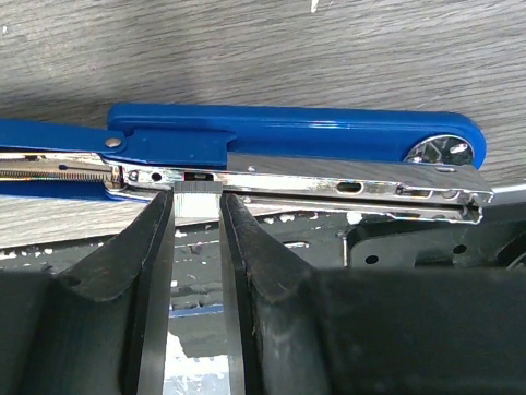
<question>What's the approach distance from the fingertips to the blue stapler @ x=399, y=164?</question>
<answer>About 0.018 m</answer>
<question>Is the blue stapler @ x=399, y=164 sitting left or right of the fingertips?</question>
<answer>Right</answer>
